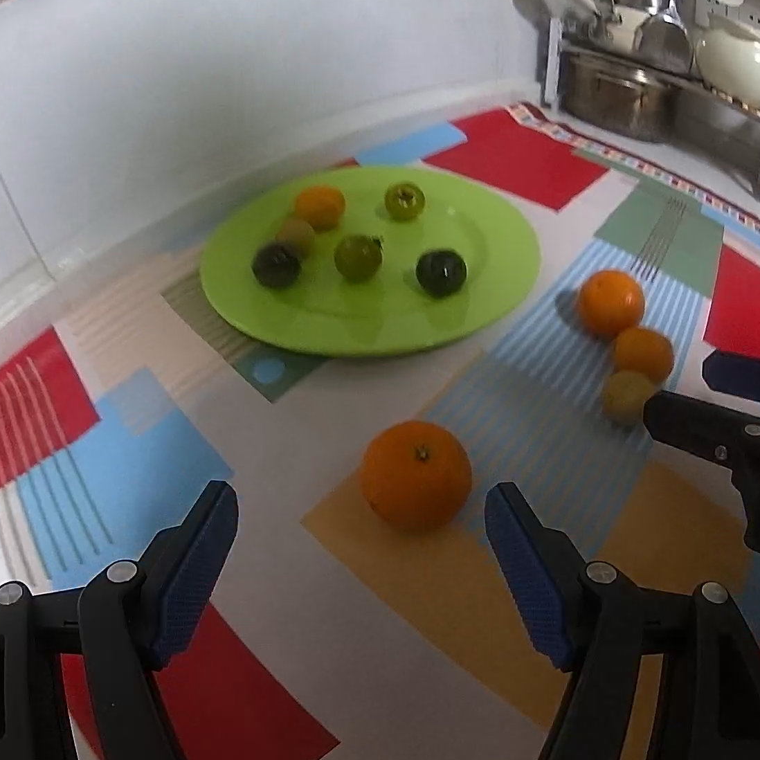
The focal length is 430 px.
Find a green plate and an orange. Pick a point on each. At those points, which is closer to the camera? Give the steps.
Green plate: pixel (325, 315), depth ≈ 21.8 cm
Orange: pixel (414, 475), depth ≈ 13.6 cm
Comparison: 13.6 < 21.8
Closer: orange
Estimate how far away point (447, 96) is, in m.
0.402
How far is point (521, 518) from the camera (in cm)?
9.1
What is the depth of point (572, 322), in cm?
21.9
